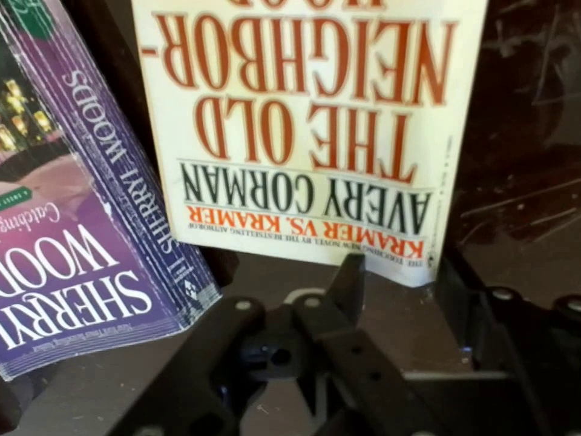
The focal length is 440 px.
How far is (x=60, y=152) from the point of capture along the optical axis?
0.550 ft

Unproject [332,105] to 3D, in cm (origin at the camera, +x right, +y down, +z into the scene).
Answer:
(1.2, -3.2, 12.7)

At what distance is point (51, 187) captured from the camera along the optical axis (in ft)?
0.570

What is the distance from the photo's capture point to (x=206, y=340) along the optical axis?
4.29 inches

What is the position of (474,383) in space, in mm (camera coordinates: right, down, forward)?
(39, 35, 92)

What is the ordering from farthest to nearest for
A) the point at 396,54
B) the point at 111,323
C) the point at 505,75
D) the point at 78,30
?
the point at 111,323
the point at 78,30
the point at 505,75
the point at 396,54

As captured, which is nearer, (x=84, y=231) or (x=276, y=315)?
(x=276, y=315)

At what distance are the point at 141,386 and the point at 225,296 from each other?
0.100 metres

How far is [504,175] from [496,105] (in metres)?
0.025

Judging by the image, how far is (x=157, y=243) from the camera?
180mm

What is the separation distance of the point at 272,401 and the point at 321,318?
0.084ft

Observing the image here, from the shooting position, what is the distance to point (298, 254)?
0.159 meters

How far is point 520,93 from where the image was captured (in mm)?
137

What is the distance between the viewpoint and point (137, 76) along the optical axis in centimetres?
17.7

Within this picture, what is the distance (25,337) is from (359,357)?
0.184m

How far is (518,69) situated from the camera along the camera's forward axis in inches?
5.28

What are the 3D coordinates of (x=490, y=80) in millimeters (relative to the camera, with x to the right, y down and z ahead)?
(64, -44, 138)

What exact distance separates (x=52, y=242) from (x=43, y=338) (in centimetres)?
5.6

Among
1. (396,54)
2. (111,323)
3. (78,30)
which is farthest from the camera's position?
(111,323)

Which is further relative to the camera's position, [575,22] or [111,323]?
[111,323]

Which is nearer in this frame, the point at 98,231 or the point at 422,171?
the point at 422,171

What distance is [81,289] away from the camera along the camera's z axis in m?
0.192

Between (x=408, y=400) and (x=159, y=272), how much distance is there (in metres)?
0.127
